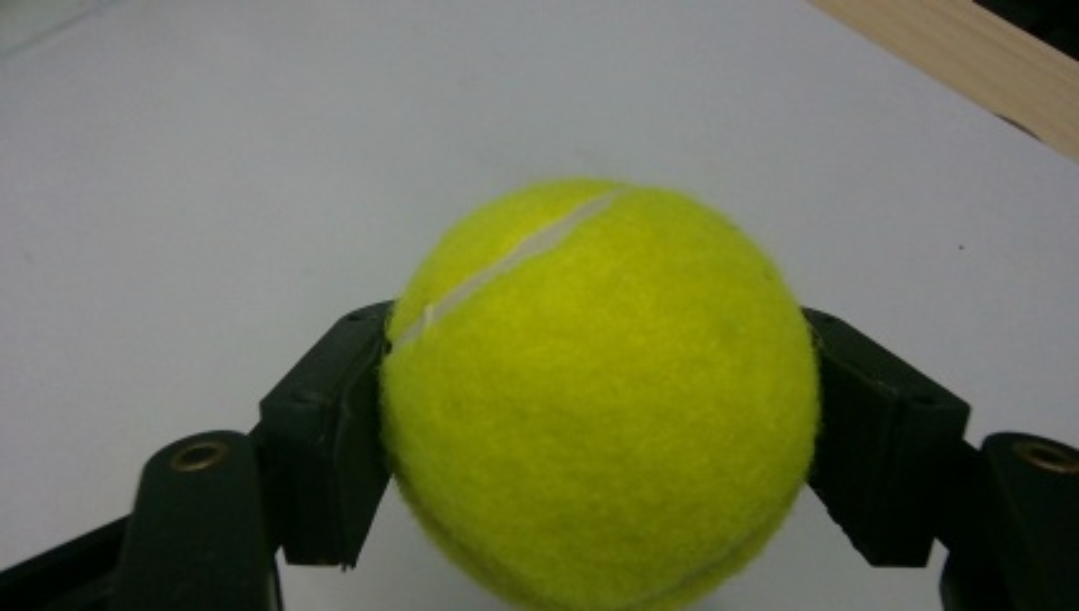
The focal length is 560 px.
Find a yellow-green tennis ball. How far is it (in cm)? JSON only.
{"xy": [601, 367], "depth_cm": 6.5}
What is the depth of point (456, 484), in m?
0.071
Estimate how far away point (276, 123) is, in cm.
20.7
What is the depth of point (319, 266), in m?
0.185
